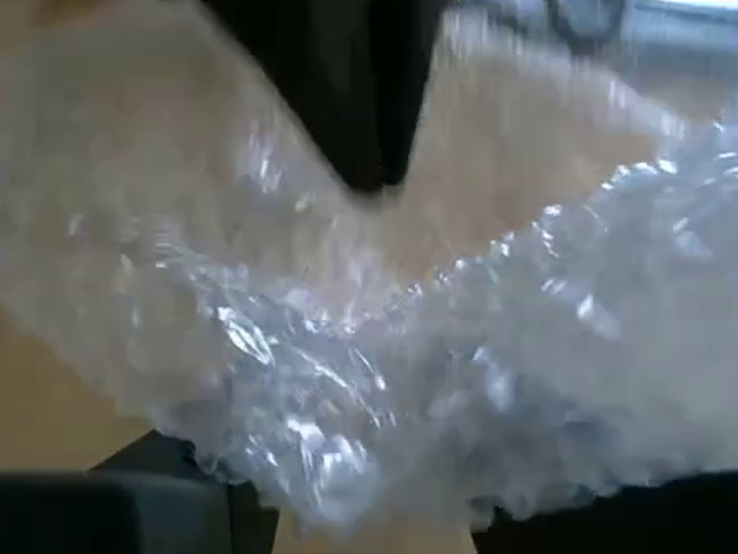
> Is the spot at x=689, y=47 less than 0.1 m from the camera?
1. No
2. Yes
1
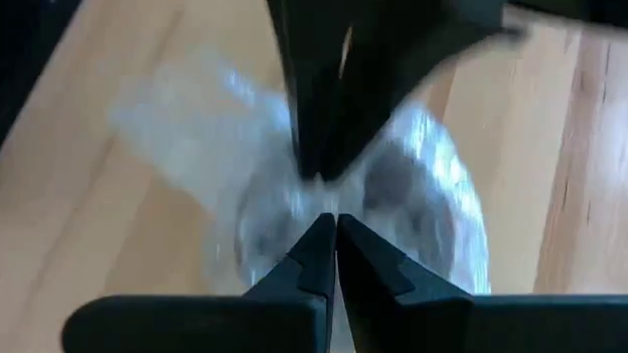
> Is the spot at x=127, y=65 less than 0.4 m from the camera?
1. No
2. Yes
2
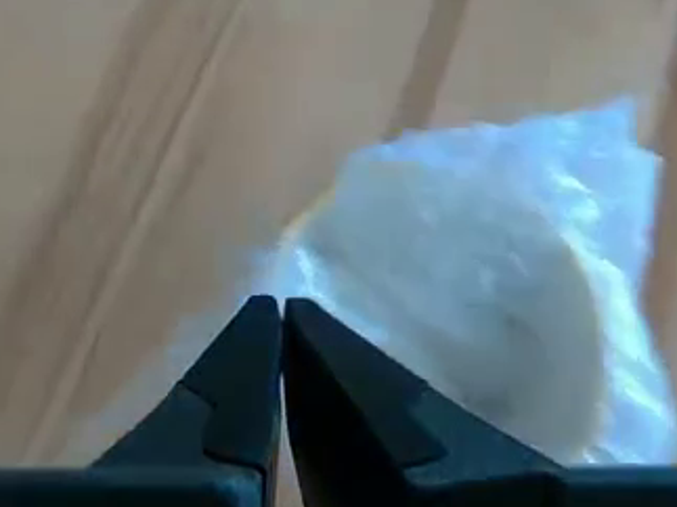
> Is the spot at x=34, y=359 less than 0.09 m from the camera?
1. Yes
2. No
2
